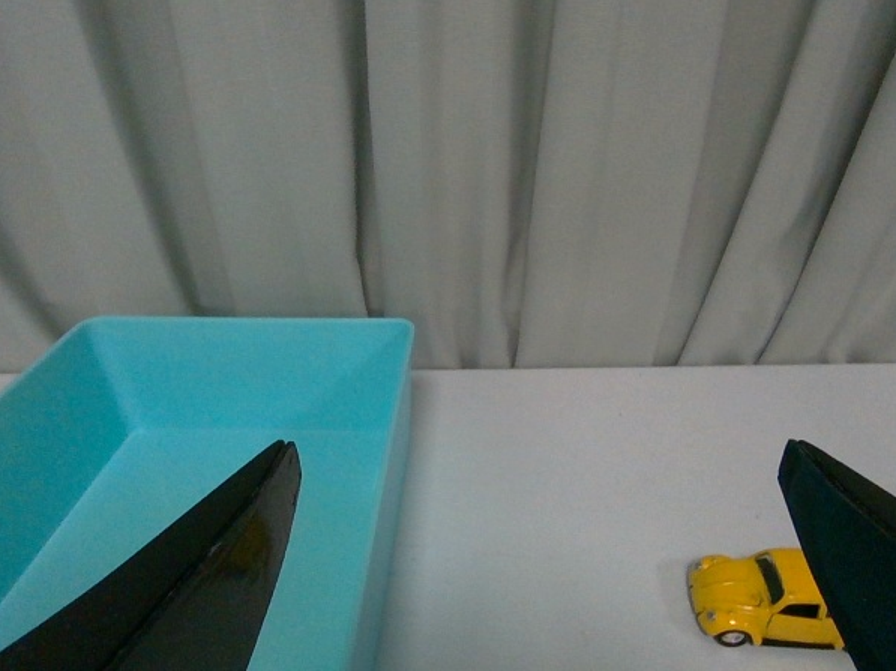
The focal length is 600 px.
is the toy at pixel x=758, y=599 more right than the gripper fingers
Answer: yes
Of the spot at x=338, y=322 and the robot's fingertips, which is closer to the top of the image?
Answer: the spot at x=338, y=322
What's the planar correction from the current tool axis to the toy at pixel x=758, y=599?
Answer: right: 14.2 cm, down: 22.0 cm
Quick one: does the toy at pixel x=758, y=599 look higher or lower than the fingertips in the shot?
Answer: lower
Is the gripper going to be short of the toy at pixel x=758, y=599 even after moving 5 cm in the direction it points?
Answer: yes
